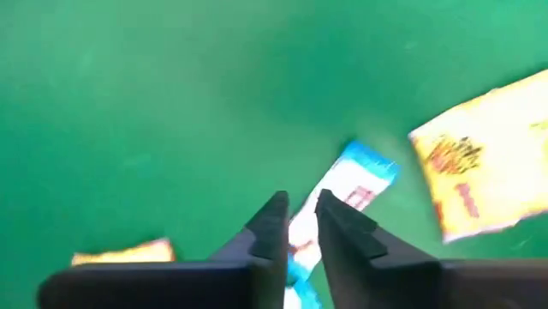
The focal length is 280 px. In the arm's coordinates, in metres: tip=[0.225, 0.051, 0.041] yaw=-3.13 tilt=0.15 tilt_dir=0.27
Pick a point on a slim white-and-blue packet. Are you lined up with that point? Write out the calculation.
Slim white-and-blue packet: at (348, 193)
Where the gripper would land: (310, 156)
Offset right in the image ≈ 0.022 m
Offset up in the image ≈ -0.018 m
Image right, in the arm's axes = (cos(yaw), sin(yaw)) = (cos(-3.13), sin(-3.13)) = (-1.000, -0.012)
Image up, in the arm's axes = (-sin(yaw), cos(yaw)) = (0.012, -1.000)
Move = offset right * image right + offset up * image up = 0.022 * (-1.000, -0.012) + (-0.018) * (0.012, -1.000) = (-0.022, 0.018) m
Goal = tip + move = (0.225, 0.051) + (-0.022, 0.018) = (0.203, 0.069) m
Distance to move = sqrt((-0.022)^2 + 0.018^2) = 0.028 m
Lined up (within 0.02 m)? 0.028 >= 0.02, so no
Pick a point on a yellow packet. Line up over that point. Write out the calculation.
Yellow packet: at (479, 163)
Where the gripper would land: (310, 156)
Offset right in the image ≈ 0.084 m
Offset up in the image ≈ 0.002 m
Image right, in the arm's axes = (cos(yaw), sin(yaw)) = (cos(-3.13), sin(-3.13)) = (-1.000, -0.012)
Image up, in the arm's axes = (-sin(yaw), cos(yaw)) = (0.012, -1.000)
Move = offset right * image right + offset up * image up = 0.084 * (-1.000, -0.012) + 0.002 * (0.012, -1.000) = (-0.084, -0.003) m
Goal = tip + move = (0.225, 0.051) + (-0.084, -0.003) = (0.141, 0.048) m
Distance to move = sqrt((-0.084)^2 + (-0.003)^2) = 0.084 m
Already lined up (within 0.02 m)? 0.084 >= 0.02, so no
